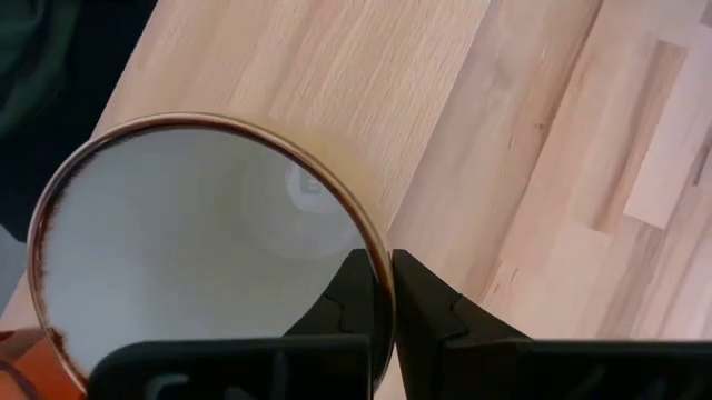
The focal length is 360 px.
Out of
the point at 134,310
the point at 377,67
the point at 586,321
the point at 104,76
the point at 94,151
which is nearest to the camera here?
the point at 94,151

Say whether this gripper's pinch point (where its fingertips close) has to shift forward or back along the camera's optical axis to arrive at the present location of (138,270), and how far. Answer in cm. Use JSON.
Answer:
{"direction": "forward", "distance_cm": 2.6}

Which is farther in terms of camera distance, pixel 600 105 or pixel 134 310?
pixel 600 105

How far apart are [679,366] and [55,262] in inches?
6.36

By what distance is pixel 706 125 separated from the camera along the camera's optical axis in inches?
13.63

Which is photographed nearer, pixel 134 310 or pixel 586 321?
pixel 134 310

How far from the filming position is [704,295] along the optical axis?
0.336m

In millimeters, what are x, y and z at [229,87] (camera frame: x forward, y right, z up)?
(223, -77, 71)

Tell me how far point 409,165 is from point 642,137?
28.9cm

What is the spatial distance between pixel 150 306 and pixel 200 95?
0.458 ft

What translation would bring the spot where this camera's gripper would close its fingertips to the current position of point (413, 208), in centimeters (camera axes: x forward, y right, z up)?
(25.1, 5.0, 1.2)

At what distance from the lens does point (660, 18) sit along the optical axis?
357mm

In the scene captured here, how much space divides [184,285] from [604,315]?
1.231 feet

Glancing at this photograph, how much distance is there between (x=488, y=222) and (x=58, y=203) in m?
0.332

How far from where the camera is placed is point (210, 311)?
5.51 inches

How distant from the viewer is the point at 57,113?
1.895 ft

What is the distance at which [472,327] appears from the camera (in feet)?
0.202

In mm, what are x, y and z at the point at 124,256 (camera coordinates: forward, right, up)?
(132, -85, -20)

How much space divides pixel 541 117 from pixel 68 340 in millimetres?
395

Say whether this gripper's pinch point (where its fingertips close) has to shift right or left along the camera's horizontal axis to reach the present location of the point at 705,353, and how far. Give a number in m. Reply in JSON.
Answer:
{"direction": "right", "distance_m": 0.025}

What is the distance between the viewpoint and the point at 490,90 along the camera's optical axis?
363mm

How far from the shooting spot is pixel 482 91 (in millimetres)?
364

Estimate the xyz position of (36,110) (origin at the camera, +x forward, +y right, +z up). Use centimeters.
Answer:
(55.3, -49.3, 14.2)

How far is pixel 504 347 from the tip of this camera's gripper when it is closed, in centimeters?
6.6

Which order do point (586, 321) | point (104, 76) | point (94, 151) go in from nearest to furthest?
point (94, 151) < point (586, 321) < point (104, 76)

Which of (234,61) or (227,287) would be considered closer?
(227,287)

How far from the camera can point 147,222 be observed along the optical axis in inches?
5.20
